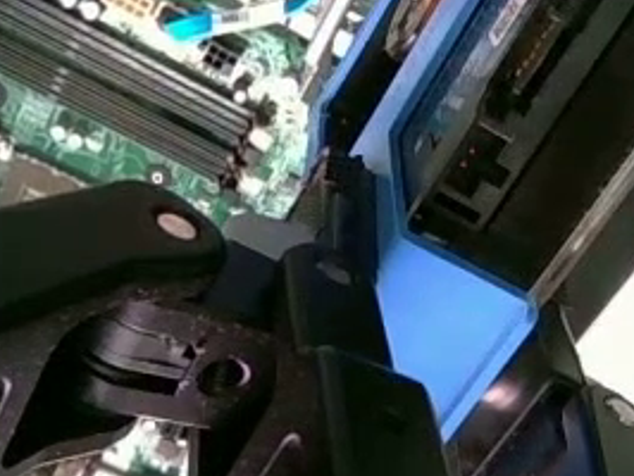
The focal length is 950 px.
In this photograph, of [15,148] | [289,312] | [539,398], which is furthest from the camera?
[15,148]

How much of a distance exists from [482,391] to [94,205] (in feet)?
0.211

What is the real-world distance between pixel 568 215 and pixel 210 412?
0.065m

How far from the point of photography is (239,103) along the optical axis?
39.9 cm

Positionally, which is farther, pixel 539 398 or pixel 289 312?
pixel 539 398

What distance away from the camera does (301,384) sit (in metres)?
0.094

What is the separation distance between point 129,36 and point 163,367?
303mm

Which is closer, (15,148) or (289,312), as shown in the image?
(289,312)

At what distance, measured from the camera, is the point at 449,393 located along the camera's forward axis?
13.9 centimetres

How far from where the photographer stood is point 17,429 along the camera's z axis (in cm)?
9.8

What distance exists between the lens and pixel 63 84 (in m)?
0.397

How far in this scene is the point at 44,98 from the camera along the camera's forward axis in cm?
40.6

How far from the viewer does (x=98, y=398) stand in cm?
10.4

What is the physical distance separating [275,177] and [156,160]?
0.052 m

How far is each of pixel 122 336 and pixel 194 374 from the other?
0.010 meters

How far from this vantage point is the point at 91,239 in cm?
9.9

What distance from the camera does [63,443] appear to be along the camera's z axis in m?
0.102

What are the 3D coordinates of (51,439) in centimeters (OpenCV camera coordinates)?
(-2.8, 2.2, 10.2)

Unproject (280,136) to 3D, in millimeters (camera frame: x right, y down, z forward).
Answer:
(-15, -42, 407)

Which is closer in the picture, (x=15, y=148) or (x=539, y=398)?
(x=539, y=398)

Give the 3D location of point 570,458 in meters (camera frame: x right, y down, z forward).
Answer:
(0.032, 0.028, 0.114)

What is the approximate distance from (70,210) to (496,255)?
0.068m

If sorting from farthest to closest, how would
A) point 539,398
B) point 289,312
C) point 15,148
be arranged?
1. point 15,148
2. point 539,398
3. point 289,312
